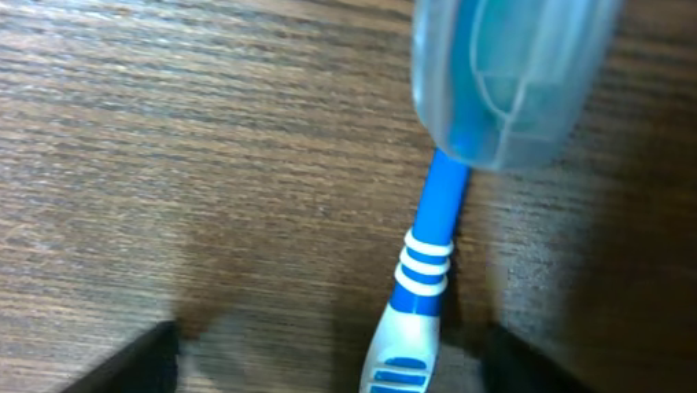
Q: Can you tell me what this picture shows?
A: A blue and white handle, with a clear plastic piece over its upper part, lies on a dark brown wood-grain surface, with blurry dark shapes at the bottom edge.
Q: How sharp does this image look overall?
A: It's fairly soft, and the dark shapes along the bottom edge are especially blurry.
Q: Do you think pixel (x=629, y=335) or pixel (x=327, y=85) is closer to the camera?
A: pixel (x=327, y=85)
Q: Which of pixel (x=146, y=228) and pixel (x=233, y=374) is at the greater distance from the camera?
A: pixel (x=233, y=374)
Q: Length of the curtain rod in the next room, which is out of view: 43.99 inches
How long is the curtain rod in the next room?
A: The curtain rod is 43.99 inches long.
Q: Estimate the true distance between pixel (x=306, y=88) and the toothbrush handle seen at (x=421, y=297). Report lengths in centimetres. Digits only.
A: 4.2
